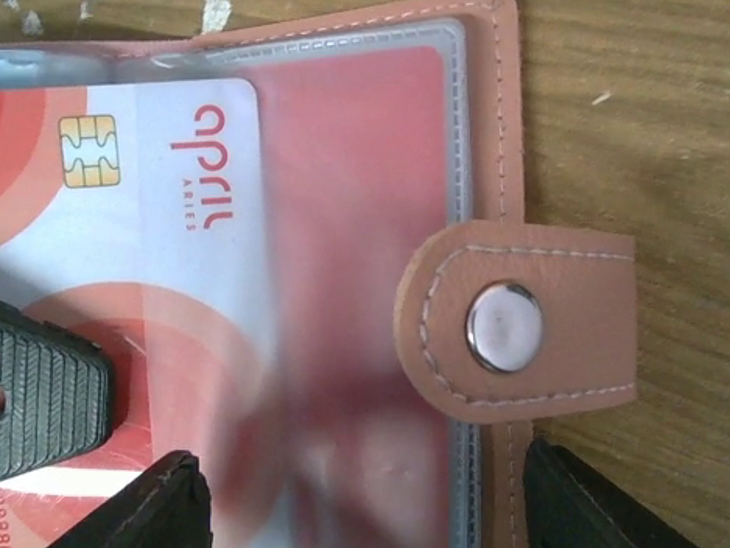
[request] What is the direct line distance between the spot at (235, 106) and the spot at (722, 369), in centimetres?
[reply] 8.6 centimetres.
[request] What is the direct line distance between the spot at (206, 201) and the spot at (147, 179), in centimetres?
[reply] 1.0 centimetres.
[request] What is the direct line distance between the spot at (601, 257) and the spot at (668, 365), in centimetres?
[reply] 2.5 centimetres.
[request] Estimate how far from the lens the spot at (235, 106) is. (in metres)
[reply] 0.102 metres.
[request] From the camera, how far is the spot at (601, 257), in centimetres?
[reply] 7.9 centimetres.
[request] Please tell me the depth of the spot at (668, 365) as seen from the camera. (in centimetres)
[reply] 9.1 centimetres.
